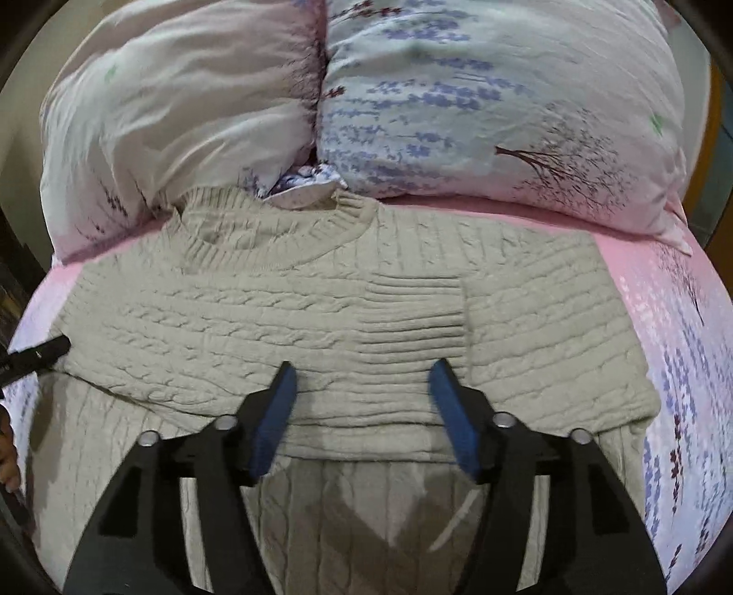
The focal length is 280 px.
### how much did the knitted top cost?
can't tell from the photo

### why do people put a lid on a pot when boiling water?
it traps the heat so the water boils faster.

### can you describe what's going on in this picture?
a beige cable-knit top is laid out with its sleeves folded across the front, on bedding with a pink, white and purple floral print. two puffy pillows with a similar print sit behind it. black and blue gripper fingers reach in from the bottom, and part of a hand and another dark device show at the left edge.

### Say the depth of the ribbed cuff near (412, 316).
Roughly 0.137 metres from the viewpoint.

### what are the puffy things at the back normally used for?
resting your head on

